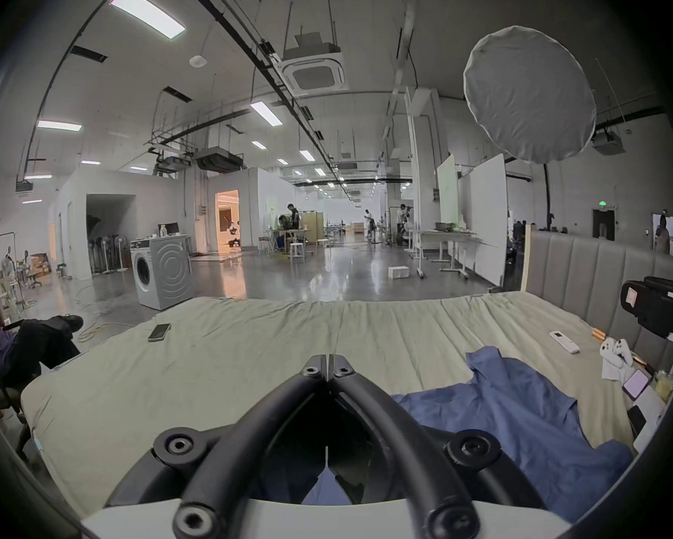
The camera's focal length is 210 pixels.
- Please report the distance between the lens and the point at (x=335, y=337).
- 710 millimeters.
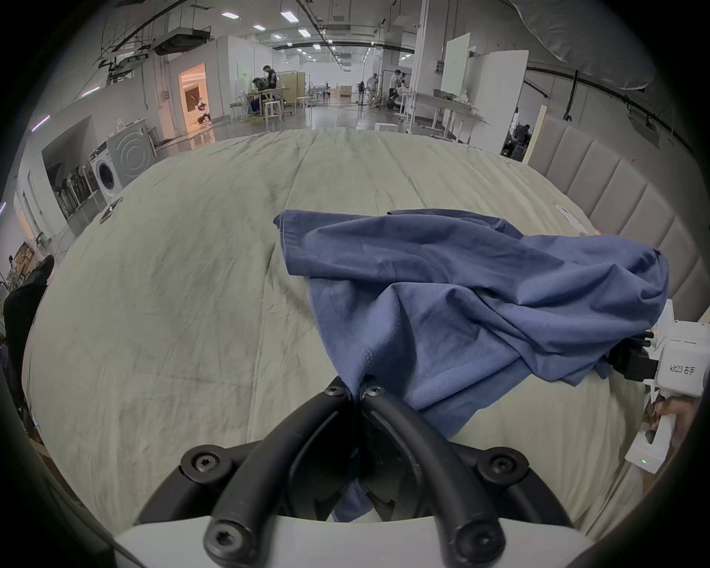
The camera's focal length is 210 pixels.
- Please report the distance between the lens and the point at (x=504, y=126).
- 1623 millimeters.
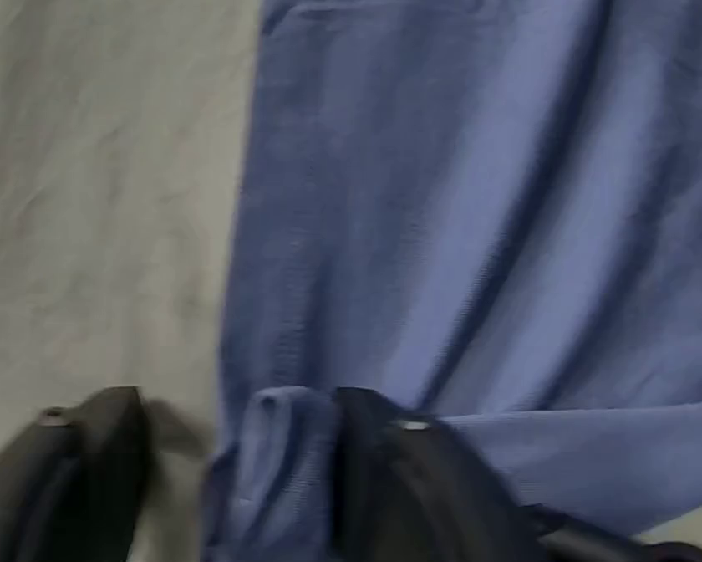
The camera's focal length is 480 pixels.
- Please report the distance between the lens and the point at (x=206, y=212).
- 127 millimeters.
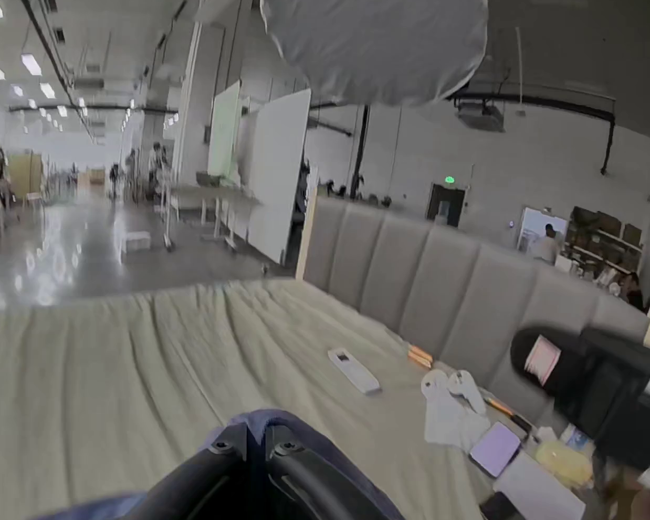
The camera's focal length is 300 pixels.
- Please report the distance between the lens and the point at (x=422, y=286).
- 826 millimeters.
